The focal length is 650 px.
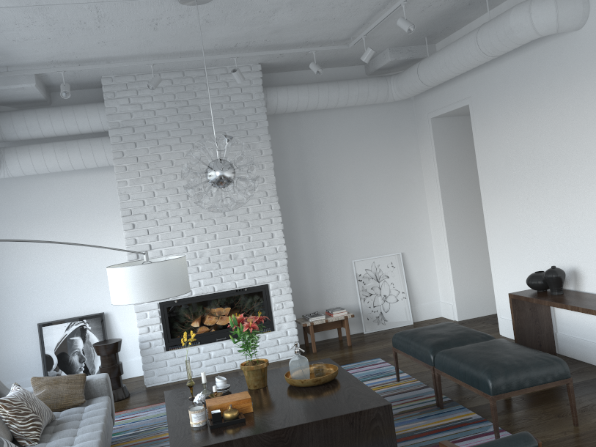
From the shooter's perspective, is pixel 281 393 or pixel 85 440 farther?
pixel 281 393

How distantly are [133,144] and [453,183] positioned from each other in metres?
3.71

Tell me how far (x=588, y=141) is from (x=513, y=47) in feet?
3.24

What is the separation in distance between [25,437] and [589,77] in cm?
470

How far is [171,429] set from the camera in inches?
159

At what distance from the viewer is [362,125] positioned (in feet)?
25.9

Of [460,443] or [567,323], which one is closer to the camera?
[460,443]

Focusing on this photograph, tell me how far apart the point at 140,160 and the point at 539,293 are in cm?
407

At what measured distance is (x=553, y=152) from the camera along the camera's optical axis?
5.49 metres

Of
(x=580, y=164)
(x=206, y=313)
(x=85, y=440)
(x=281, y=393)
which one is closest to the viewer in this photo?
(x=85, y=440)

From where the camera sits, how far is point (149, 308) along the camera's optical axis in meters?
6.74

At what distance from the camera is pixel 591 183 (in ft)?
16.6

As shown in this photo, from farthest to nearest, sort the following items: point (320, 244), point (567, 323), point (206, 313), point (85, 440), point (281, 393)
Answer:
point (320, 244) > point (206, 313) > point (567, 323) > point (281, 393) > point (85, 440)

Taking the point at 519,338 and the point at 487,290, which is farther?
the point at 487,290

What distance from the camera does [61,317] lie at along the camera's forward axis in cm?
712

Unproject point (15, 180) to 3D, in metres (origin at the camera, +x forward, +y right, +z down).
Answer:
(7.01, -3.03, -0.46)

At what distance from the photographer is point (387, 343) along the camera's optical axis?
23.5 feet

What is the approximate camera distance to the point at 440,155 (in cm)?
770

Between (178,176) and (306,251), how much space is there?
184 cm

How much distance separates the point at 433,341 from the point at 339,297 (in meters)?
2.85

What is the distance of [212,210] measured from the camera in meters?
4.57

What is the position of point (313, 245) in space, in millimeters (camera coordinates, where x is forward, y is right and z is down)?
(7760, 184, 257)

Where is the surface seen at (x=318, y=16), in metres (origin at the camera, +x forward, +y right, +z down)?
(5.52, 0.18, -1.77)
